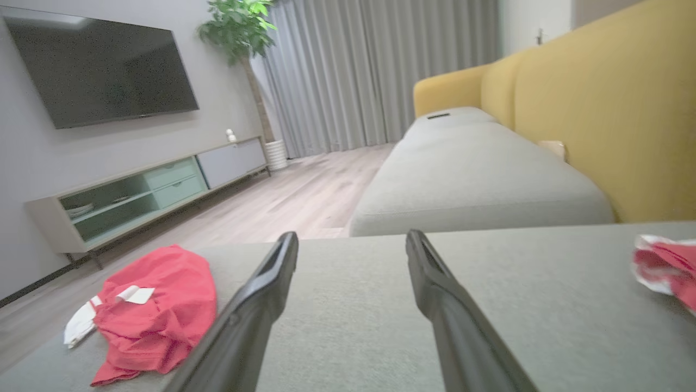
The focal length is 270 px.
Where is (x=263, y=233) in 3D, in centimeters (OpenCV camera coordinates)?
(-51.1, 9.2, 161.0)

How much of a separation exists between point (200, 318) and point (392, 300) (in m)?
0.221

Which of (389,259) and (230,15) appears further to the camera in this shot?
(230,15)

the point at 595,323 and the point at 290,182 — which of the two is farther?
the point at 290,182

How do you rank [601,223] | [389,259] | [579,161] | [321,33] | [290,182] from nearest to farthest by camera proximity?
[389,259], [601,223], [579,161], [290,182], [321,33]

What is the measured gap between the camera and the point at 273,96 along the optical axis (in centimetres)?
398.2

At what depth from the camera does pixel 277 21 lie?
11.655 feet

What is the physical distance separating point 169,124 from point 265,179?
106.4 centimetres

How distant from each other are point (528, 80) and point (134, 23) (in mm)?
2969

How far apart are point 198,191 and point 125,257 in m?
0.767

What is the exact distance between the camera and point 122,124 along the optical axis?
206.2cm

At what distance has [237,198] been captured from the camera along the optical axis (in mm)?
2554

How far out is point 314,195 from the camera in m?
2.107

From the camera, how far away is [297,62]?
12.082ft

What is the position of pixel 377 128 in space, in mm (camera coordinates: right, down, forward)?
(395, -1241, 3733)

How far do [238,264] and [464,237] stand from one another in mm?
365

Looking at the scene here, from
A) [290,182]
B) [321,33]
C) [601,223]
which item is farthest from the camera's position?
[321,33]

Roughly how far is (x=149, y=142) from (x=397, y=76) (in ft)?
9.340

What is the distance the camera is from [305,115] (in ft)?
12.984

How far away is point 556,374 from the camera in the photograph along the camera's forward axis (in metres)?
0.182

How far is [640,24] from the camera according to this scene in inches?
18.00

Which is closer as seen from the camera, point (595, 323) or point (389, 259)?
point (595, 323)

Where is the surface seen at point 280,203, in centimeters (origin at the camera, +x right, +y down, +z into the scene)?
(-53.7, -11.5, 210.8)
